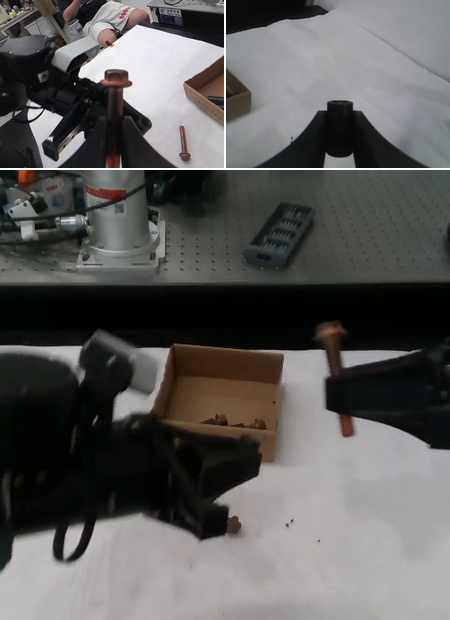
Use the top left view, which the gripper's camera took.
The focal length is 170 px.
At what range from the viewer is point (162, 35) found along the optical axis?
0.667 meters

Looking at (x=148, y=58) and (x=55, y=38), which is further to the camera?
(x=55, y=38)

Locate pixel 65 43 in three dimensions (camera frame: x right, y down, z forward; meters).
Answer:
(-0.707, -0.485, 2.504)

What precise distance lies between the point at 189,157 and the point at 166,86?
7.88 inches

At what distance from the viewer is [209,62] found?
1.584 ft

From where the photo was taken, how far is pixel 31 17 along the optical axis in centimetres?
253.6

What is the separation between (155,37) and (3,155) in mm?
613

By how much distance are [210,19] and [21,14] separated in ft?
8.176

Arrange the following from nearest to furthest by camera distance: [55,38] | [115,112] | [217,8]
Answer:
1. [115,112]
2. [217,8]
3. [55,38]

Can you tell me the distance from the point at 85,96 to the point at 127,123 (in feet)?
0.426

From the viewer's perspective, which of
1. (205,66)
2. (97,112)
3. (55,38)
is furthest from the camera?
(55,38)

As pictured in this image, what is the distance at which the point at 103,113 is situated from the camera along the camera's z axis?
195 mm

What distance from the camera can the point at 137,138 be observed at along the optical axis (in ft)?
0.269

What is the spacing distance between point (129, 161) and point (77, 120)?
0.158 meters

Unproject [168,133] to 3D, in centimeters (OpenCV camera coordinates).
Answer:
(12.3, 12.9, 38.6)

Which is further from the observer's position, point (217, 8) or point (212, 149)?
point (217, 8)

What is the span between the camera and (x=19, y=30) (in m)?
3.062

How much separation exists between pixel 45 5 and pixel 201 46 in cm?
188.5

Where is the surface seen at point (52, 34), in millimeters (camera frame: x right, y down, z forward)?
(-921, -620, 2584)

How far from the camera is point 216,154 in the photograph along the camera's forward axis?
1.057ft

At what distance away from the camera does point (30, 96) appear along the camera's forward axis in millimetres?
254

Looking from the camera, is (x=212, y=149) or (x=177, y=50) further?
(x=177, y=50)

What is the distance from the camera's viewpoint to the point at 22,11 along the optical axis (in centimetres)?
245.0
